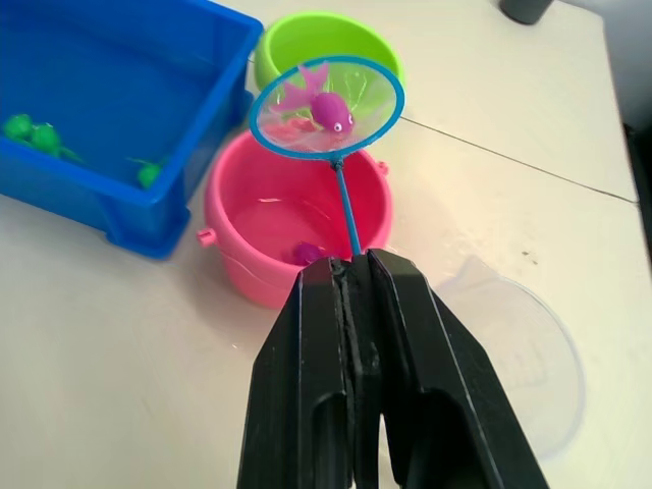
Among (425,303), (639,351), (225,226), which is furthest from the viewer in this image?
(639,351)

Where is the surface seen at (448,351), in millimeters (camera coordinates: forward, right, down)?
(61, 19, 17)

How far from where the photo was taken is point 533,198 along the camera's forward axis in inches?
15.93

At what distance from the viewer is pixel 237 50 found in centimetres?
33.7

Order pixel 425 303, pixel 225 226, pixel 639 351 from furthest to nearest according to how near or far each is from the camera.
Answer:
pixel 639 351 → pixel 225 226 → pixel 425 303

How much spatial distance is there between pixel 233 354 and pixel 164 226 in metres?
0.100

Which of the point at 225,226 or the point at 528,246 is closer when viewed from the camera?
the point at 225,226

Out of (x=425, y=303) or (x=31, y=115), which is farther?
(x=31, y=115)

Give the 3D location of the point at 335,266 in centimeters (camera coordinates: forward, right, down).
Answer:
(8.2, 0.2, 0.5)

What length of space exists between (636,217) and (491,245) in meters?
0.205

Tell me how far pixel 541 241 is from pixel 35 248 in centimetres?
42.0

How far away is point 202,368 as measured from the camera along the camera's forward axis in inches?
10.32

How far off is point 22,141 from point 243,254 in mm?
192

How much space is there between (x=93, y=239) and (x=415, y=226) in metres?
0.253

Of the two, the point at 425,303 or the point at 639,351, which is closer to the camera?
the point at 425,303

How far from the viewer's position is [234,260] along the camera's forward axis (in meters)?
0.246

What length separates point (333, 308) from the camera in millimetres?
67

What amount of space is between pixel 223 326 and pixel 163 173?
0.110 m

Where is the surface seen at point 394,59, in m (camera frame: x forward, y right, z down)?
(0.335, 0.058, -0.155)

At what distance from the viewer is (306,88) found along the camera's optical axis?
0.207 metres

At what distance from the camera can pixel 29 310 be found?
25.4cm

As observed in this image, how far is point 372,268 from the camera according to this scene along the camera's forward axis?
3.22 inches

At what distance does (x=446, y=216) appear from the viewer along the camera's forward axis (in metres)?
0.365
